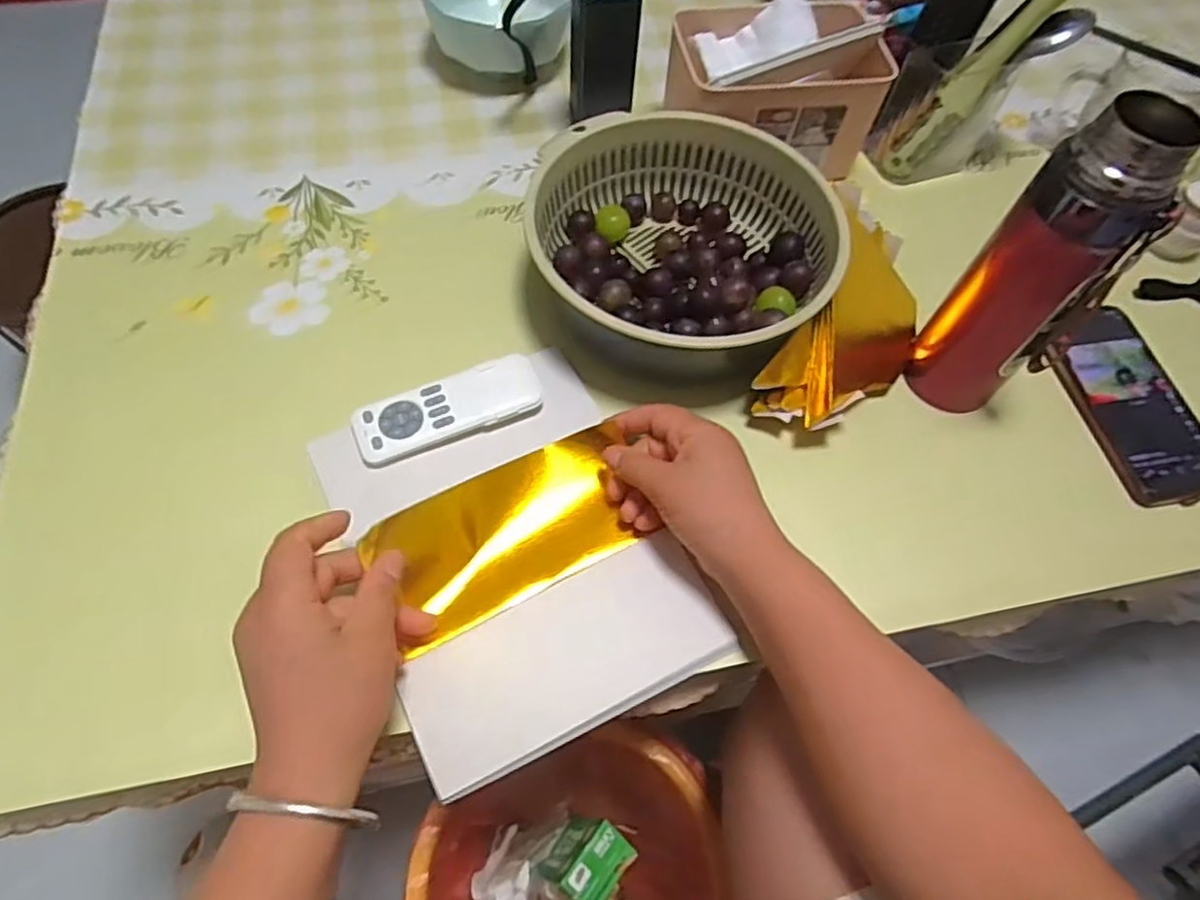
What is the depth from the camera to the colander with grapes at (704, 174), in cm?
52.1
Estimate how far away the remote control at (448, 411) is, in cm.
47.6
